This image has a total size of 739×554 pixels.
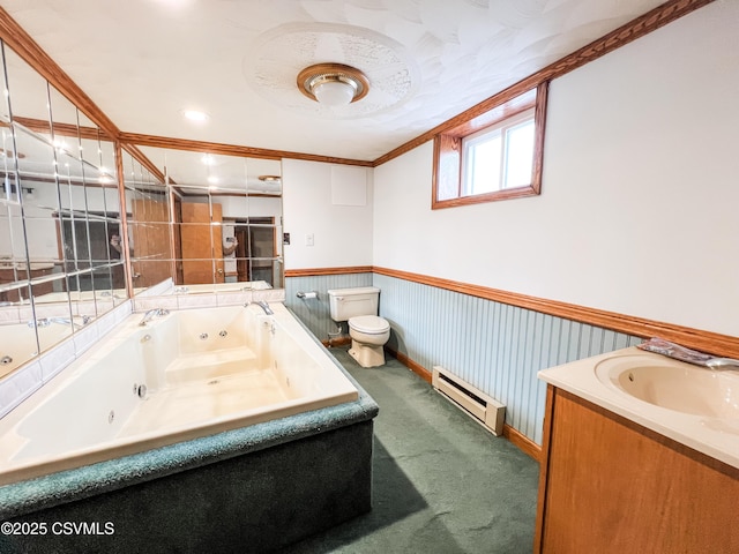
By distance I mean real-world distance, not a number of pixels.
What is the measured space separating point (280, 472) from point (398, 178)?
2489 mm

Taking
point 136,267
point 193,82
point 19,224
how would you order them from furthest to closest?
point 136,267 → point 193,82 → point 19,224

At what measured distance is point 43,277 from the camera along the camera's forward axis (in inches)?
54.3

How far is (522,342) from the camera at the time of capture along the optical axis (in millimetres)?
1727

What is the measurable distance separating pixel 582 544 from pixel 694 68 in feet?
5.29

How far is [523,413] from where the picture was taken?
68.6 inches

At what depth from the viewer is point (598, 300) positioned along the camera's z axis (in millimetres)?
1372

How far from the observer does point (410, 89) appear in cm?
169

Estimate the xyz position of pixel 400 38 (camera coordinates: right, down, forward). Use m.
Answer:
(0.13, -1.00, 1.27)

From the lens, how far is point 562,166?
1490 millimetres

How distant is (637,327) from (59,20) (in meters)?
2.56

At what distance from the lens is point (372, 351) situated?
284 cm

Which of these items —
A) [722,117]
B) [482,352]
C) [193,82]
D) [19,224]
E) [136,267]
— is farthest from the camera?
[136,267]

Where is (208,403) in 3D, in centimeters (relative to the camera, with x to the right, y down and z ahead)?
(-106, 83, 200)

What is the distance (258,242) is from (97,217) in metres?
1.21

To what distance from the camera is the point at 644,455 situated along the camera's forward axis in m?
0.77

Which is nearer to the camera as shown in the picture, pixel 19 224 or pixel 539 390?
pixel 19 224

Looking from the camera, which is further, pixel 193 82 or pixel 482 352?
pixel 482 352

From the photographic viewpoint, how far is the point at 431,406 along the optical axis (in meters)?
2.17

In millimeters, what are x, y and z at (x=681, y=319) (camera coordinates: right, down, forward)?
(1154, 156, 1122)

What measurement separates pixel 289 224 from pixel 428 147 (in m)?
1.49

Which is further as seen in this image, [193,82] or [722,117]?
[193,82]

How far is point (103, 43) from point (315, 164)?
1.85 meters
